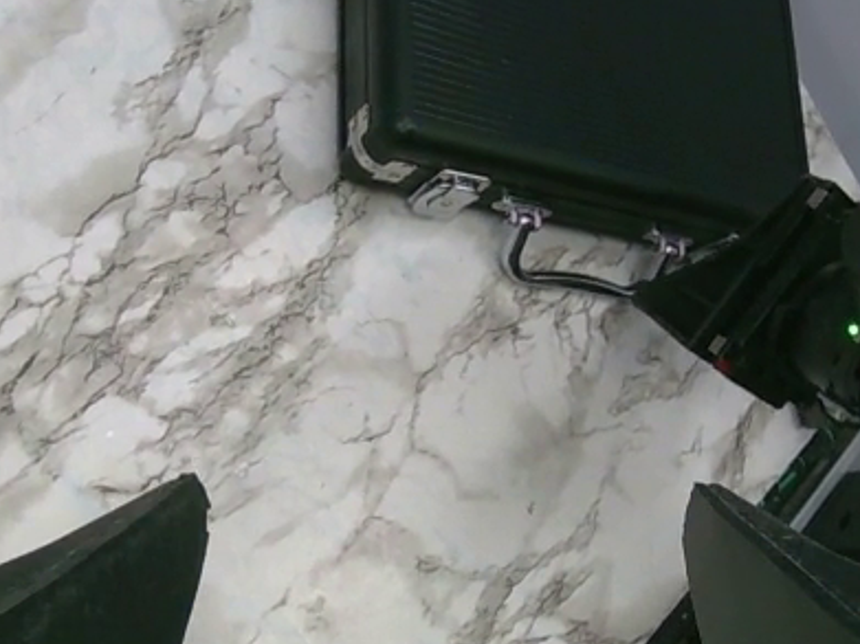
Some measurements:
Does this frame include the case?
yes

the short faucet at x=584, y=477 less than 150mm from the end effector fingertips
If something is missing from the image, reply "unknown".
unknown

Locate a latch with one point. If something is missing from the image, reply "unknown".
x=449, y=192

